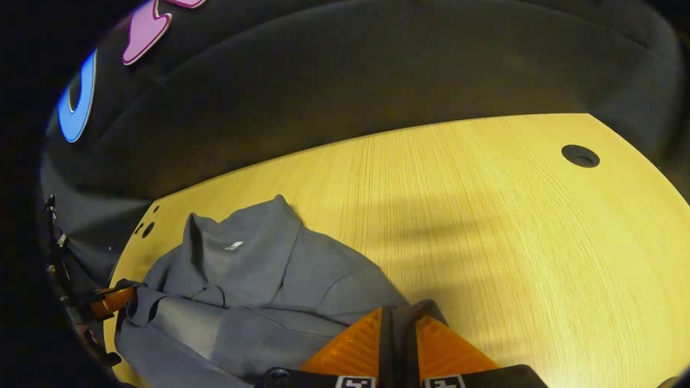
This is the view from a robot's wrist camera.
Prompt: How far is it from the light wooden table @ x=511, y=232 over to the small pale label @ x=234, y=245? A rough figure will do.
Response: 29 centimeters

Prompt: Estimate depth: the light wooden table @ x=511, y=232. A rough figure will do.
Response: 16 centimeters

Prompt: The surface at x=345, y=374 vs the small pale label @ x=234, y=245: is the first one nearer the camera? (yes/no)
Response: yes

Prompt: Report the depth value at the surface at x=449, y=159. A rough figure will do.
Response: 26 centimeters

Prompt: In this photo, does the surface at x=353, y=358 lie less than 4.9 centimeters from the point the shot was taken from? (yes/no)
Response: no

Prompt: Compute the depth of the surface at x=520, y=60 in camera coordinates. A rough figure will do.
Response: 21 centimeters

